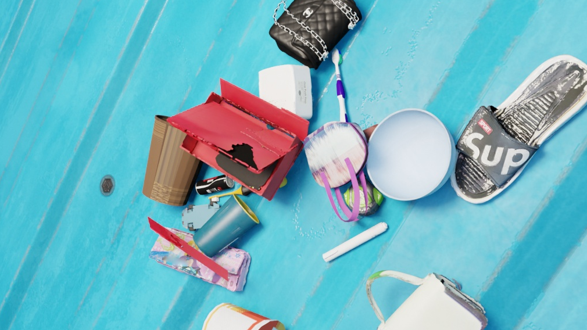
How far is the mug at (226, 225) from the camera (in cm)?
106.7
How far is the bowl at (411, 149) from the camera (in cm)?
88.5
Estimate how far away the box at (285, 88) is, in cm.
104.4
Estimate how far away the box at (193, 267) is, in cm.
112.2
